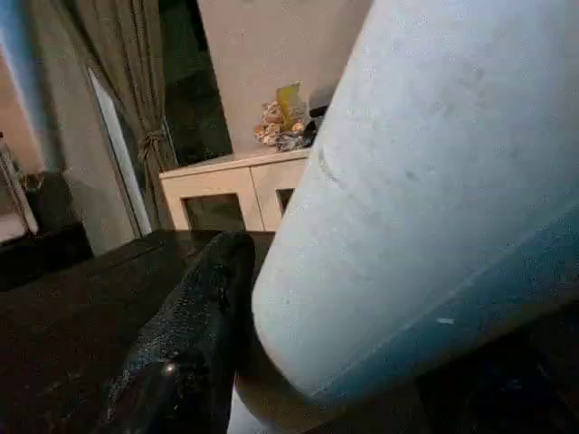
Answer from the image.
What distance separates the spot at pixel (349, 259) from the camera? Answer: 57mm
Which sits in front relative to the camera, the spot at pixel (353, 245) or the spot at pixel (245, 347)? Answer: the spot at pixel (353, 245)
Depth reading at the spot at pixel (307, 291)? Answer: 65mm
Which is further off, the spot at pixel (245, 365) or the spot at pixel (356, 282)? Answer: the spot at pixel (245, 365)
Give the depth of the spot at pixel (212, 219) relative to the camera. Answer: 879mm
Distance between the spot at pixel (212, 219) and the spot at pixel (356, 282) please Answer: 846mm
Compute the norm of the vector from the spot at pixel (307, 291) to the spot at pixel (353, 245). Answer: 14mm
